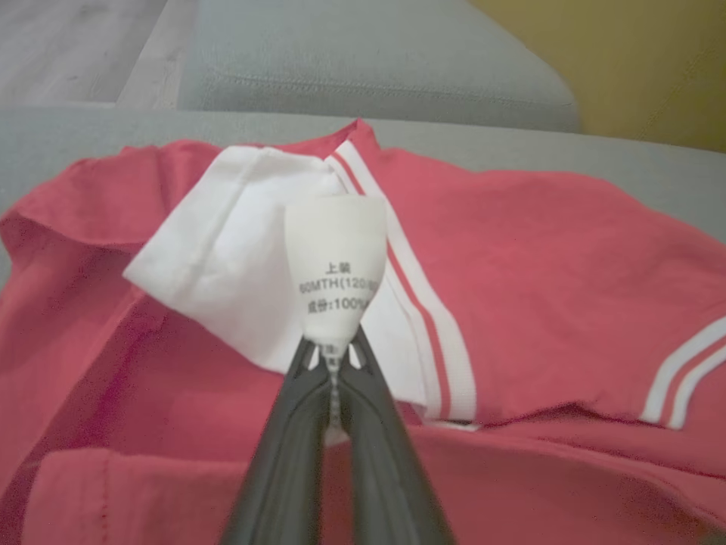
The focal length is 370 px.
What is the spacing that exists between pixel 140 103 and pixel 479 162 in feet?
3.44

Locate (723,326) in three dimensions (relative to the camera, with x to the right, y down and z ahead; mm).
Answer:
(157, 24, 166)

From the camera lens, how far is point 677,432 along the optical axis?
132 mm

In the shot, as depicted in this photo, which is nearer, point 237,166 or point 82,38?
point 237,166

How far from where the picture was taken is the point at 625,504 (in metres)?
0.12

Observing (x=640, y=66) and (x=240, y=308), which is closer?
(x=240, y=308)

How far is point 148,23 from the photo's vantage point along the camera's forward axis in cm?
135.3

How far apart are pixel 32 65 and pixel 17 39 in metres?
0.24

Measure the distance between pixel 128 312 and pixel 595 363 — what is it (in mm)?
164

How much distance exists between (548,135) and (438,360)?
0.963ft

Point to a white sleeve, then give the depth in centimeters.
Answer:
[226,258], 12.3 centimeters

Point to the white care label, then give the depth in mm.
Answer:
(335, 266), 84 mm

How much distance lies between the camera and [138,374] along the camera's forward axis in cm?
11.7

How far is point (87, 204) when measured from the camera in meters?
0.12

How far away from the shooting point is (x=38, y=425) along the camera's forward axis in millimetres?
102

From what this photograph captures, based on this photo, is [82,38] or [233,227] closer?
[233,227]

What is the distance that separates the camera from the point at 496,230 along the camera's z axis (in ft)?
0.60

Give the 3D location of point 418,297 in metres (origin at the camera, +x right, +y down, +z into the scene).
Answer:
(0.023, 0.010, 0.155)

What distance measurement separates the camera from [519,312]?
0.514ft
